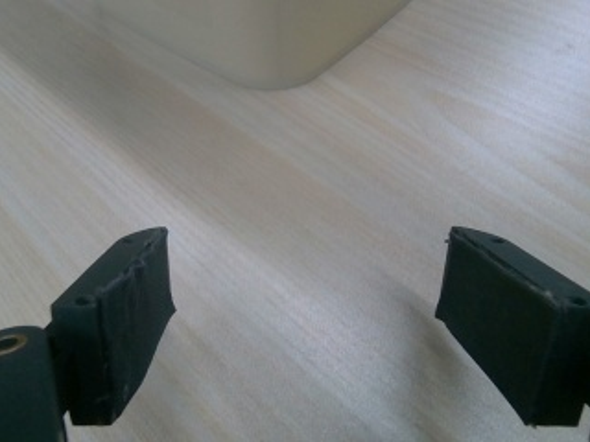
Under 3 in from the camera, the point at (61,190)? No
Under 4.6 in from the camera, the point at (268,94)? No
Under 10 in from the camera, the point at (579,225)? Yes
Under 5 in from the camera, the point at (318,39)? No
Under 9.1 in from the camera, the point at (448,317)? Yes
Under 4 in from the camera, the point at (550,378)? Yes
